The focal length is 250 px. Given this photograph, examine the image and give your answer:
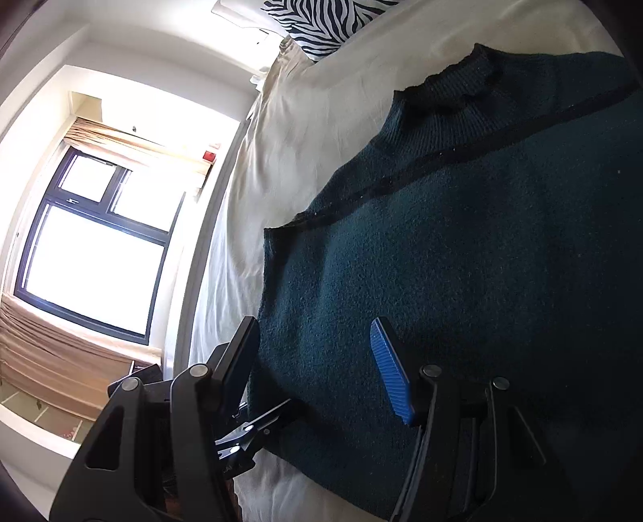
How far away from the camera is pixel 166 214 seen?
2113 millimetres

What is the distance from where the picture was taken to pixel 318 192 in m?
0.263

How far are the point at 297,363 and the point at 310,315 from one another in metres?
0.042

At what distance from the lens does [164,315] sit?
1.956 m

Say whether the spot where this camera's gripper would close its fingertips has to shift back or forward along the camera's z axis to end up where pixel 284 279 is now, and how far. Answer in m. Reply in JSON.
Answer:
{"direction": "forward", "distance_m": 0.118}

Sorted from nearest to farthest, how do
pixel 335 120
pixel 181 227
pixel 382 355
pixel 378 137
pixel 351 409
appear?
pixel 382 355 < pixel 351 409 < pixel 378 137 < pixel 335 120 < pixel 181 227

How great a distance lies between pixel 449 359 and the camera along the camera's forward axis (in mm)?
106

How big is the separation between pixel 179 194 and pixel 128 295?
1133 mm

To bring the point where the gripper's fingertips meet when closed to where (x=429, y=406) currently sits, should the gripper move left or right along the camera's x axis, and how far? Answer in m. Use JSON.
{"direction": "right", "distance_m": 0.032}

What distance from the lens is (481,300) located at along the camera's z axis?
104mm

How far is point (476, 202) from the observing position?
11.9cm

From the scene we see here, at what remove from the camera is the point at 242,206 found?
0.479 metres

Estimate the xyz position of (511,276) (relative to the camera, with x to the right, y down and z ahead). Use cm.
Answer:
(9.1, 0.5, 9.4)

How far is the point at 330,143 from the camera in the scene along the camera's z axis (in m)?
0.276

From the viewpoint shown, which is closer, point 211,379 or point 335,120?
point 211,379

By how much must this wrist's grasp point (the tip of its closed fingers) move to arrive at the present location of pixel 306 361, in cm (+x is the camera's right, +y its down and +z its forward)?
(-1.3, 4.0, 5.7)

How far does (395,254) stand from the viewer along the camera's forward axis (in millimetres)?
154

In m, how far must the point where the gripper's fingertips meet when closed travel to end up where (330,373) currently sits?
0.054

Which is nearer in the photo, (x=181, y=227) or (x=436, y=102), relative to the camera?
(x=436, y=102)

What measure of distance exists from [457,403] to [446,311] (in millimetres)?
67

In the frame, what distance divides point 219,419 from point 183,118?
7.529ft

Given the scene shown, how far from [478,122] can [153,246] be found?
2.586 meters

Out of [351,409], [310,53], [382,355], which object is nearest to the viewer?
[382,355]

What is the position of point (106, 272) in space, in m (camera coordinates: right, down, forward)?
(-2.052, 0.070, 1.732)

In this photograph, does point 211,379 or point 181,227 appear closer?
point 211,379

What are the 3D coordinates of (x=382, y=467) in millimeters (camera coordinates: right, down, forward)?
(36, 119, 107)

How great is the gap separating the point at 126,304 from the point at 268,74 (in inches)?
89.50
